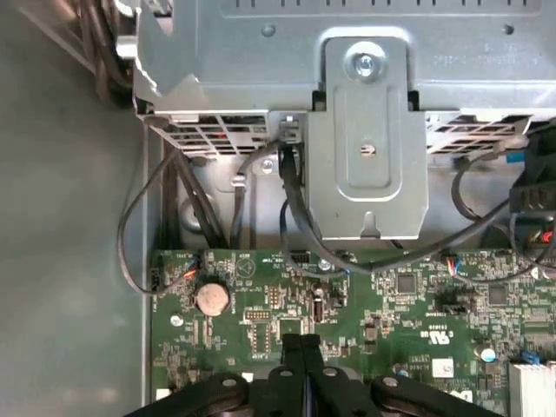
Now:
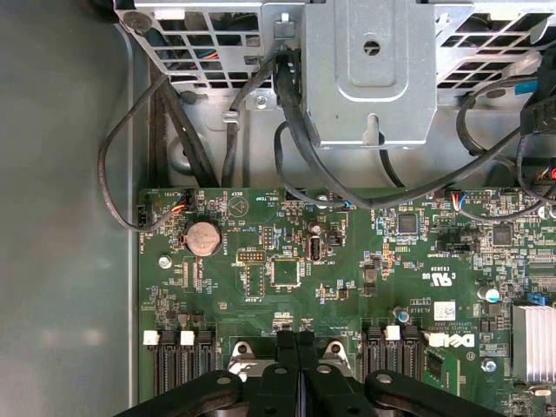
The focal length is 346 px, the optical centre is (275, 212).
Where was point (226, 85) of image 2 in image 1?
[234, 153]
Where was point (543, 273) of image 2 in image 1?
[538, 331]
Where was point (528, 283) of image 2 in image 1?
[524, 342]
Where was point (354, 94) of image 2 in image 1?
[352, 194]
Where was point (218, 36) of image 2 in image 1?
[228, 127]
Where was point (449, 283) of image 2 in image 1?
[447, 341]
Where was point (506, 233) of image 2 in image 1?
[502, 293]
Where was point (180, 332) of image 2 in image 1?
hidden
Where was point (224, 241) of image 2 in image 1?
[232, 301]
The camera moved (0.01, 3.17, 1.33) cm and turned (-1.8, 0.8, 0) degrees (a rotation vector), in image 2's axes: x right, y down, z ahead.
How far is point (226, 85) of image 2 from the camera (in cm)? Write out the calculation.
Same point in image 1: (234, 153)
Lens distortion: small
Without the rotation = (234, 153) rotated by (1.8, -0.8, 0) degrees = (229, 142)
Disparity in y = 142 - 85 = 57 px
Pixels from centre = 142 - 212 = -70 px
Depth = (focal length · move down - pixels from centre · move ahead) / disparity = (346 · 3.17 - (-70) · 1.33) / 57 = (1096.82 - (-93.1)) / 57 = 1189.92 / 57 = 20.9 cm
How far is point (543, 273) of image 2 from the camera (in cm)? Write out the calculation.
Same point in image 1: (538, 331)
Lens distortion: small
Without the rotation = (538, 331) rotated by (1.8, -0.8, 0) degrees = (528, 318)
Disparity in y = 318 - 273 = 45 px
Pixels from centre = 318 - 212 = 106 px
Depth = (focal length · move down - pixels from centre · move ahead) / disparity = (346 · 3.17 - 106 · 1.33) / 45 = (1096.82 - 140.98) / 45 = 955.84 / 45 = 21.2 cm
